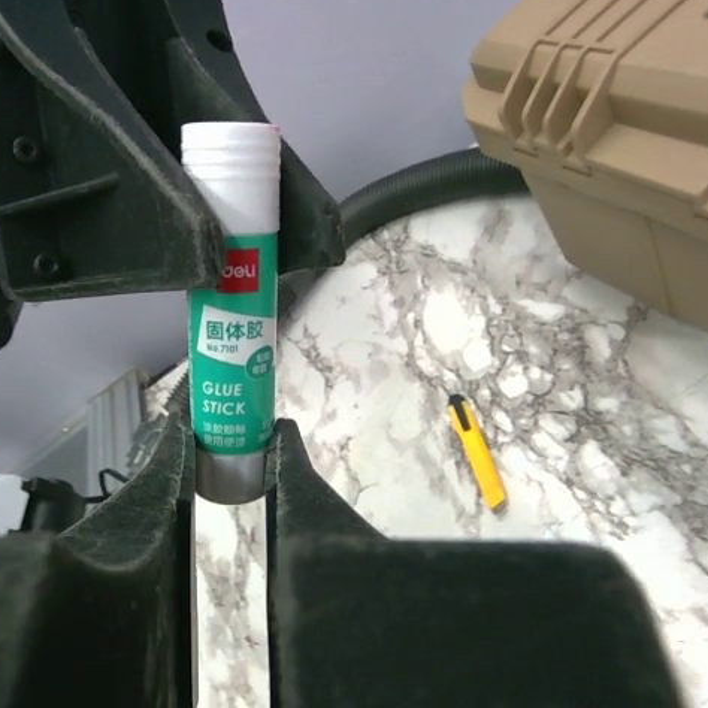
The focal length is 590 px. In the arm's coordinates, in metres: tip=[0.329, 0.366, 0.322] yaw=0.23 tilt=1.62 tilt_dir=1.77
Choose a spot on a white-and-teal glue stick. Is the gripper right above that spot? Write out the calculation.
White-and-teal glue stick: at (229, 159)
Spot straight below the gripper: (547, 688)
Offset right in the picture: about 0.035 m (measured parallel to the ground, though from here the point appears left of the landing spot)
Offset up in the picture: about 0.015 m
Picture right, in the arm's axes = (cos(yaw), sin(yaw)) = (cos(0.23), sin(0.23)) = (0.974, 0.228)
Picture up, in the arm's axes = (-sin(yaw), cos(yaw)) = (-0.228, 0.974)
Move = offset right * picture right + offset up * picture up = 0.035 * (0.974, 0.228) + 0.015 * (-0.228, 0.974) = (0.031, 0.023) m
Goal = tip + move = (0.329, 0.366) + (0.031, 0.023) = (0.360, 0.389) m
Distance to move = sqrt(0.031^2 + 0.023^2) = 0.039 m
Lined up (within 0.02 m)? 0.039 >= 0.02, so no
